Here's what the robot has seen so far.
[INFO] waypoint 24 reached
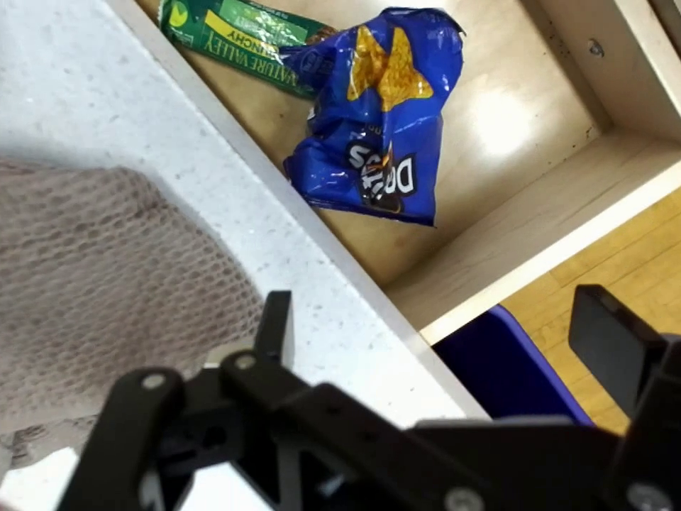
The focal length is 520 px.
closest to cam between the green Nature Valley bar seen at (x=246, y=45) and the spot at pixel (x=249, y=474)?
The spot at pixel (x=249, y=474).
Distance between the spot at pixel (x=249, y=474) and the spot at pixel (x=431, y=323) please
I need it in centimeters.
19.6 centimeters.
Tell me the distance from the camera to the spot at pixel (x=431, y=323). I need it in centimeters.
29.5 centimeters.
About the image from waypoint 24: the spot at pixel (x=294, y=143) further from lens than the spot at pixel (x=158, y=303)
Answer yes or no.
Yes.
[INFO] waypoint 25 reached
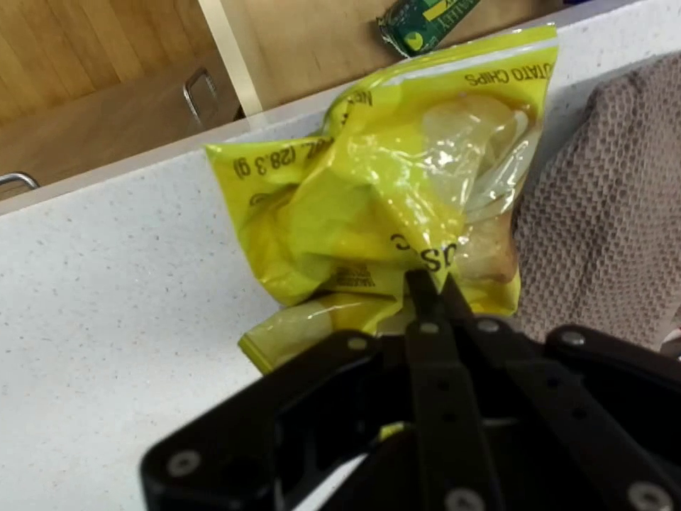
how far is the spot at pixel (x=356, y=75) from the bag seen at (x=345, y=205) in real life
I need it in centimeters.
30.7 centimeters.
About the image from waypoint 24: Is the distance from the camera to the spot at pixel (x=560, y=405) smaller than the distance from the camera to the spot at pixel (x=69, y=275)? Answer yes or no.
No.
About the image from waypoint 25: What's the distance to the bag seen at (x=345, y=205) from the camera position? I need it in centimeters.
14.9 centimeters.
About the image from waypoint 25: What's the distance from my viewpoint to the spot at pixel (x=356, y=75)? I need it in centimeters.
42.6 centimeters.
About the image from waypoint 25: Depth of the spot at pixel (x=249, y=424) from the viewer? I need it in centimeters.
9.5 centimeters.
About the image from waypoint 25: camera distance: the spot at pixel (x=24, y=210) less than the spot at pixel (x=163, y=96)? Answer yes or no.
Yes.
